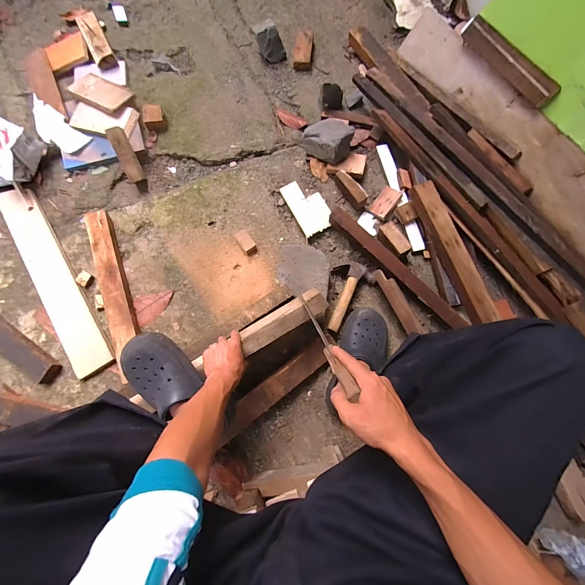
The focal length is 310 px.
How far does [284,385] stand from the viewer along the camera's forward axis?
76.7 cm

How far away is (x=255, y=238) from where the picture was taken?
90.6cm

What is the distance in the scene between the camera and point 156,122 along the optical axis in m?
1.00

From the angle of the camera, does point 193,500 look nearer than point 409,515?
Yes

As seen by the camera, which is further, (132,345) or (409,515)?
(132,345)

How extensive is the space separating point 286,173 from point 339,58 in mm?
470

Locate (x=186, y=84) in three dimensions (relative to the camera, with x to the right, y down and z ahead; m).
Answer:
(-0.366, -0.717, 1.058)

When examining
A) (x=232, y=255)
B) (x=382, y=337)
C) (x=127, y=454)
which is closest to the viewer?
(x=127, y=454)

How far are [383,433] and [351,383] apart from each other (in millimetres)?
73

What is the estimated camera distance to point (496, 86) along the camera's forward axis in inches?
32.29

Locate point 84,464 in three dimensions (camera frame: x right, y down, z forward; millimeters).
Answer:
(-204, 168, 301)

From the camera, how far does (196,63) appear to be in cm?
108.2

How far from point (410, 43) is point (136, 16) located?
3.198 feet

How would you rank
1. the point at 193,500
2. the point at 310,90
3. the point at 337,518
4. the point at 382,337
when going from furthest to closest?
the point at 310,90 → the point at 382,337 → the point at 337,518 → the point at 193,500

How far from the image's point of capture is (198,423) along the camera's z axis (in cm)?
38.8

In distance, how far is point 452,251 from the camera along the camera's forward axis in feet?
2.56

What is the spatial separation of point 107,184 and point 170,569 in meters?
1.05

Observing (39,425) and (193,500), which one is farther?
(39,425)

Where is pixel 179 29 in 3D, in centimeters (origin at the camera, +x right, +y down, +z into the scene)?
(-40.6, -94.8, 110.9)

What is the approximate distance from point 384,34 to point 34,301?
140.5 cm

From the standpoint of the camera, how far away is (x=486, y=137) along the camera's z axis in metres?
0.85

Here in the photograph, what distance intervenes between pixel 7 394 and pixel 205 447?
0.76m

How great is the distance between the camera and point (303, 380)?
0.79 meters
